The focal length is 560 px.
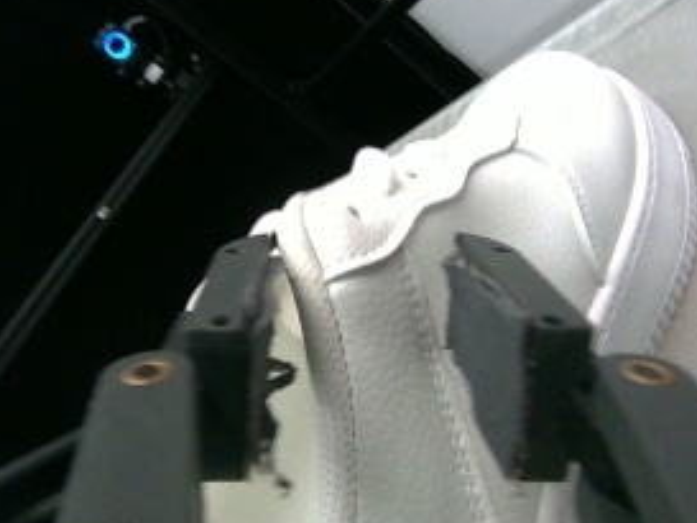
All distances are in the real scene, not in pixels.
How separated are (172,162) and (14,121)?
0.320m

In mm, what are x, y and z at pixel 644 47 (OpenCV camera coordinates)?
(128, -93, 245)

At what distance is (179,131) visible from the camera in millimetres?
1233

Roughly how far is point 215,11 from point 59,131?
464 mm

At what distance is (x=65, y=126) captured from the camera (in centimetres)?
110.6

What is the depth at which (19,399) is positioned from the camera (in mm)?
985

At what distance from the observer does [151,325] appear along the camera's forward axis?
1.136 metres

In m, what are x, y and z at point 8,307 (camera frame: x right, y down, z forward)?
(-0.635, 0.086, 0.999)

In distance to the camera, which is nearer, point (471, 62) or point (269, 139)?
point (269, 139)

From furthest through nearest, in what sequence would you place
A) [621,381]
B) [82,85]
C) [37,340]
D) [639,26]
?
[82,85] → [37,340] → [639,26] → [621,381]

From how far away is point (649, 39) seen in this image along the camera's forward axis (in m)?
0.245

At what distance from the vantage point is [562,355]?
0.073 m

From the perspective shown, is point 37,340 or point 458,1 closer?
point 37,340

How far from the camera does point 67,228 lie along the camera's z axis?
1.078 metres

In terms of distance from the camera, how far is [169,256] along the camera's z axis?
1.179 meters

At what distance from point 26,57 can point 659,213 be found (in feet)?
4.130

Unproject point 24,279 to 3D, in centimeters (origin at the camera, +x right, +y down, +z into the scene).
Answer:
(-61.9, 3.4, 102.1)

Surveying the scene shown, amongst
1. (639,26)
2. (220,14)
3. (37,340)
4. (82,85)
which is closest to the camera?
(639,26)

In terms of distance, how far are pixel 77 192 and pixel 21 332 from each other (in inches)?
11.73

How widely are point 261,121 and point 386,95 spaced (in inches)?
12.38

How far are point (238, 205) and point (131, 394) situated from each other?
4.106ft

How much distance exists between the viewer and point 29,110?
107.2 cm

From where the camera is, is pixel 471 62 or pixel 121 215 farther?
pixel 471 62
